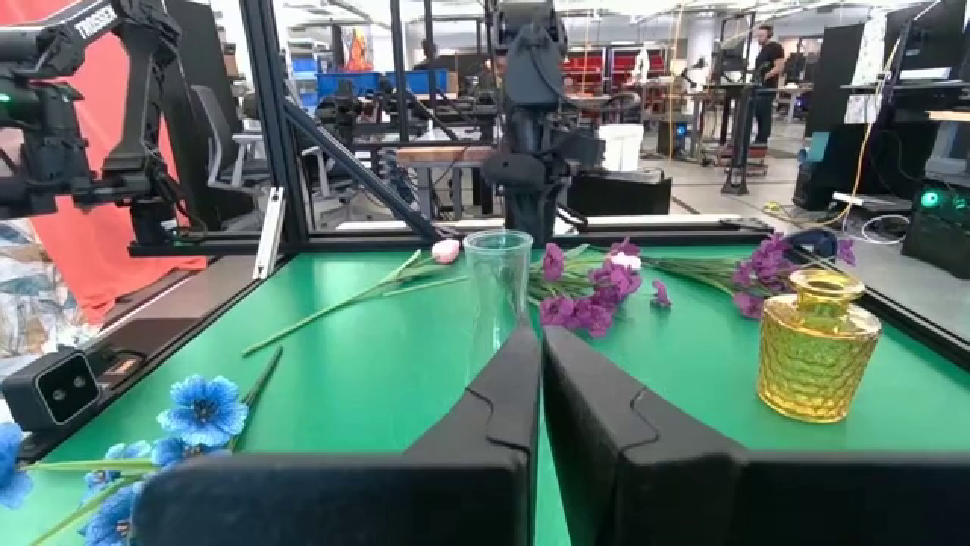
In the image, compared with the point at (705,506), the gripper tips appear higher.
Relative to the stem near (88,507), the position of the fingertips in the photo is higher.
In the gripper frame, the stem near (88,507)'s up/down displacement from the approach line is 181 millimeters down.
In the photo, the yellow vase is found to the right of the gripper.
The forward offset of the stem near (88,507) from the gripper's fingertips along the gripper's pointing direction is 128 millimeters.
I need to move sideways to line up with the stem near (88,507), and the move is 248 millimeters to the left.
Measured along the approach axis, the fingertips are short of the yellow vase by 199 millimeters.
